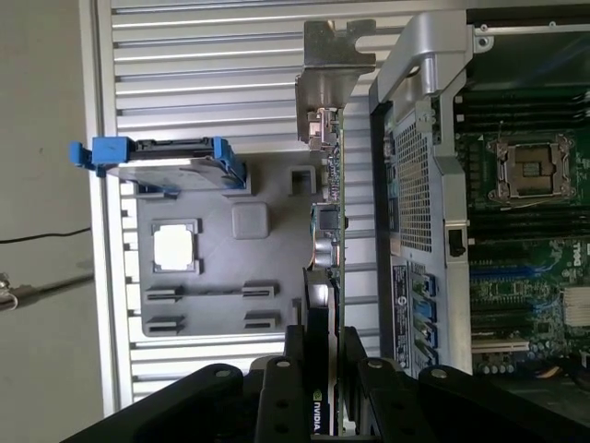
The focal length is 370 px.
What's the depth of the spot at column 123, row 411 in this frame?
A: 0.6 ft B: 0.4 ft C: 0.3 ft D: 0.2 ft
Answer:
C
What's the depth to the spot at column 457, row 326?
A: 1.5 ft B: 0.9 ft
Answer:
B
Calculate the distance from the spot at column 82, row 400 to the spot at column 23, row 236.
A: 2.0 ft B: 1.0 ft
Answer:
A
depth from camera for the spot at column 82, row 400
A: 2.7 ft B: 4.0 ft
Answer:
B
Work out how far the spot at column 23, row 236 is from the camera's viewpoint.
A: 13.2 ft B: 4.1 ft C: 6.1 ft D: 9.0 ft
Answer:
B
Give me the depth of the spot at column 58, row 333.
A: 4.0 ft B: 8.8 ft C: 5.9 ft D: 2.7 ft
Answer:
A
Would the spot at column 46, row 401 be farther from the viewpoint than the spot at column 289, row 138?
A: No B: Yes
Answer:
B
